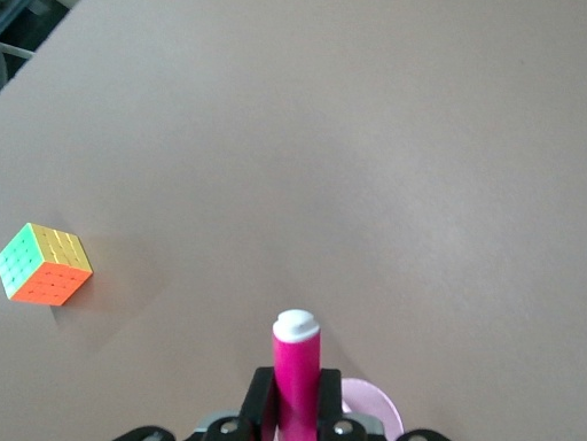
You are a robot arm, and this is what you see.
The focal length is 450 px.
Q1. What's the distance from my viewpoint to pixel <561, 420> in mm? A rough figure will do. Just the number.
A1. 268

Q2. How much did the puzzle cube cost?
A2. The photo doesn't show a price, so I can't tell.

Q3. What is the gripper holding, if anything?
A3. A pink cylinder with a white end, like a marker.

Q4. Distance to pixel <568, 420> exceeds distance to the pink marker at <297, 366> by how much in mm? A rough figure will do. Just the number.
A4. 129

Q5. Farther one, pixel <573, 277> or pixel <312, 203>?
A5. pixel <312, 203>

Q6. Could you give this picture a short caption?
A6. Robot gripper at work above a plain tabletop

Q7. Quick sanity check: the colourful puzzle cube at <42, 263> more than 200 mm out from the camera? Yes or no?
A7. Yes

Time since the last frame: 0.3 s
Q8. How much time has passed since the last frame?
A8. 0.3 s have passed since the last frame.

